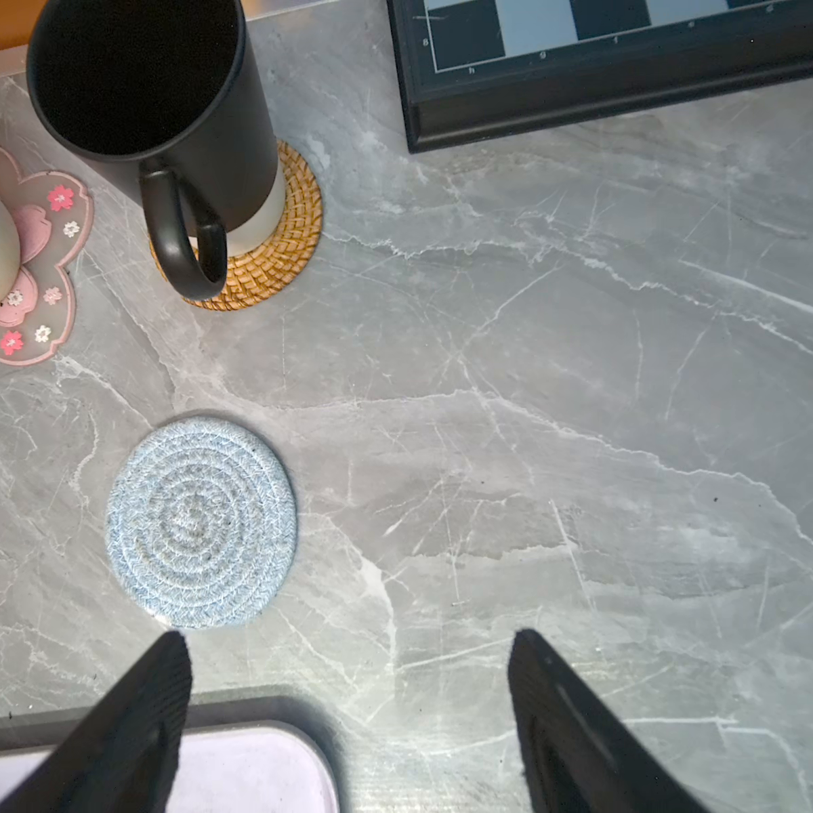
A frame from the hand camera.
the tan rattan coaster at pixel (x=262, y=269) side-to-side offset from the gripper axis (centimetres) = 4.7 left
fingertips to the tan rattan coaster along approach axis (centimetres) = 20.7
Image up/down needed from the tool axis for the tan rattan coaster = up
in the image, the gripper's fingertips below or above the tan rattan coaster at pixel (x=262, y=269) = below
